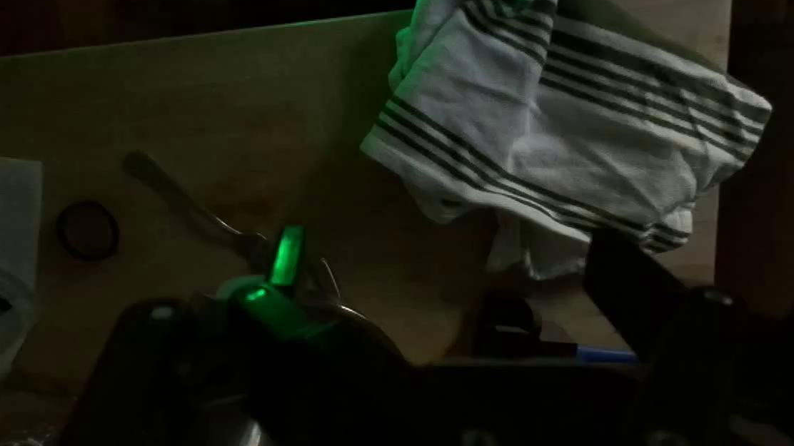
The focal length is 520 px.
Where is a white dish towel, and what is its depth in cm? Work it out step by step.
Position in the image: (559, 120)
Opposite edges: (405, 29), (691, 229)
Size in the image = √((691 − 405)² + (229 − 29)²) = 349 px
Actual size ≈ 32.2 cm
Depth = focal length × actual size / size in the image = 520 × 32.2 / 349 = 48.0 cm
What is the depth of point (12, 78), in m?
0.485
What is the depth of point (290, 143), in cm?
50.0
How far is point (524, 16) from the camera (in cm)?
42.9
